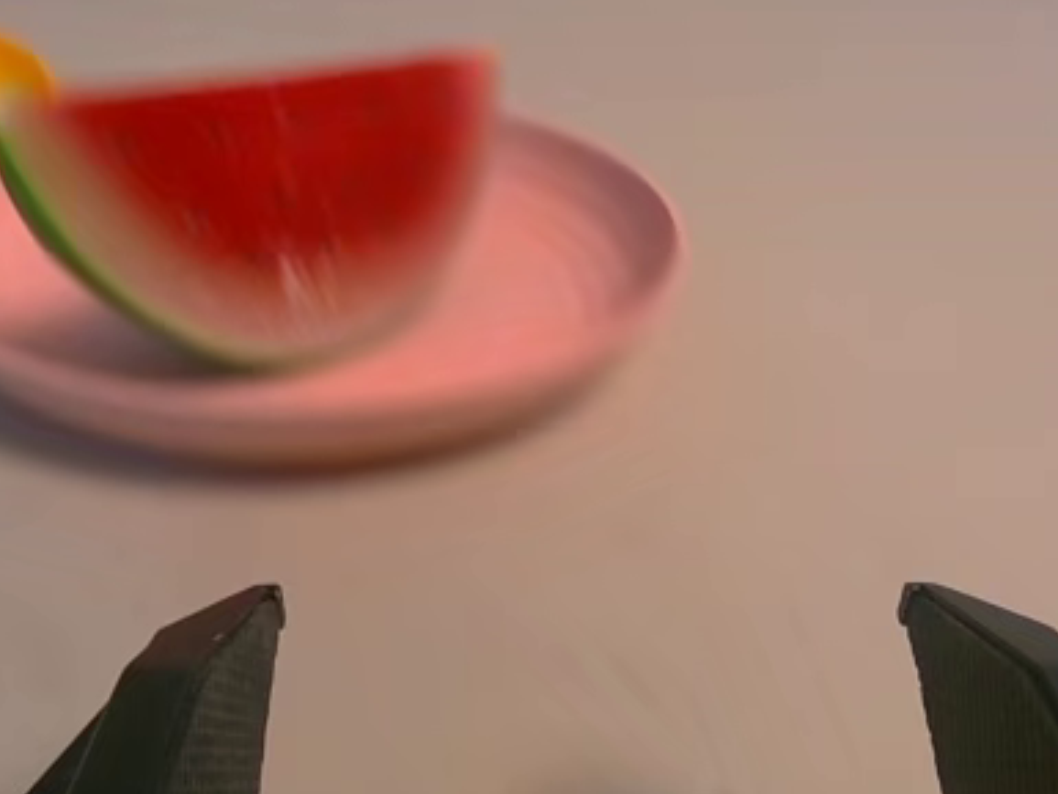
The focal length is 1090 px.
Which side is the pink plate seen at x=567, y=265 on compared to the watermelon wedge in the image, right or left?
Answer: right
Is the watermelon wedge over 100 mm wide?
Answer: no
